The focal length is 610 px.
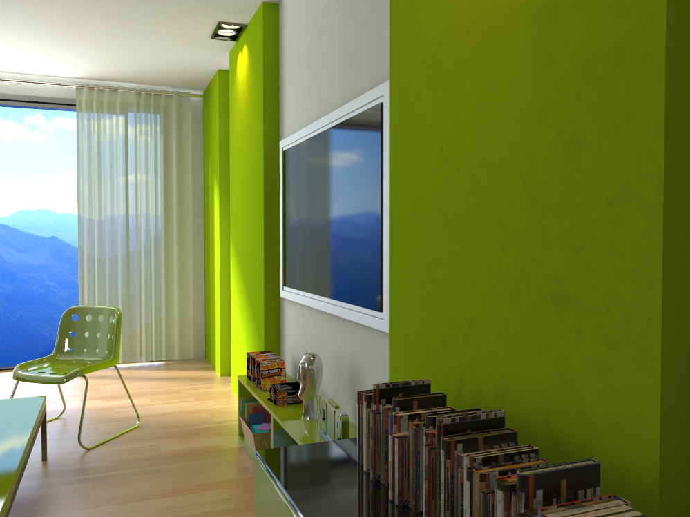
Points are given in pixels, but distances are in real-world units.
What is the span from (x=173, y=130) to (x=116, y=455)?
3.39 m

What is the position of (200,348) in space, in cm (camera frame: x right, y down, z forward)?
(-144, 90, 611)

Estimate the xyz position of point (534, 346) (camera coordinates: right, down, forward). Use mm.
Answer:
(428, 198, 1386)

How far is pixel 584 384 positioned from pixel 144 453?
281 centimetres

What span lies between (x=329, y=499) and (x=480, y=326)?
22.4 inches

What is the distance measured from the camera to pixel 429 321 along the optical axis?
184 centimetres

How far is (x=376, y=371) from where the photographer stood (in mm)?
2459

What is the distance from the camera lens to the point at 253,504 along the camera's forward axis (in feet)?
9.03

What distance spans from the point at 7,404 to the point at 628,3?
324 cm

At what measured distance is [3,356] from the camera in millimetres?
10948

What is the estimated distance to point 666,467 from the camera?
1.08 meters

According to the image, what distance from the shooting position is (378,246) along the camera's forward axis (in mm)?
2348

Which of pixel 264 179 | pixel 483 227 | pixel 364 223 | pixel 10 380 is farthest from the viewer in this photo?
pixel 10 380

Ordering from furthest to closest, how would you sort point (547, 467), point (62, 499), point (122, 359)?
point (122, 359), point (62, 499), point (547, 467)

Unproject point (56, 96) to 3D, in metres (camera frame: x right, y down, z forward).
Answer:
(-2.63, -1.48, 5.57)

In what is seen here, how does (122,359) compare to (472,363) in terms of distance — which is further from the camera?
(122,359)

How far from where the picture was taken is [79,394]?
4689 mm

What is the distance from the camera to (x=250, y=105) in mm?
4070

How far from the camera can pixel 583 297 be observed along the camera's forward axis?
4.06 ft

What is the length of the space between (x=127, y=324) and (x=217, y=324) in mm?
980

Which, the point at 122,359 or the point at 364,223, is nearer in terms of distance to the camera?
the point at 364,223

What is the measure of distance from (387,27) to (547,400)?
1.56 meters

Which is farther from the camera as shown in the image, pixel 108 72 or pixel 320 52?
pixel 108 72
